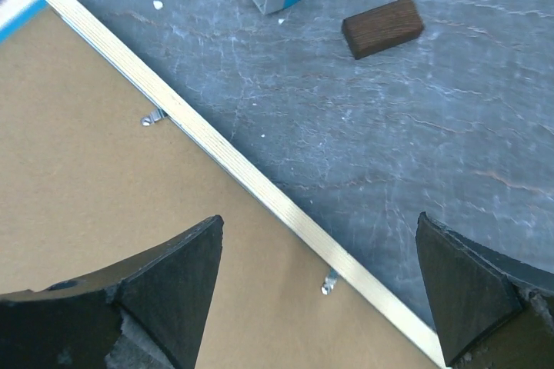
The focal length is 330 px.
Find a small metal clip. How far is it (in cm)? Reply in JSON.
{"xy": [158, 114], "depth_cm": 24.1}
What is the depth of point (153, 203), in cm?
23.4
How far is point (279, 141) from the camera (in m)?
0.256
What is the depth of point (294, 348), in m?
0.233
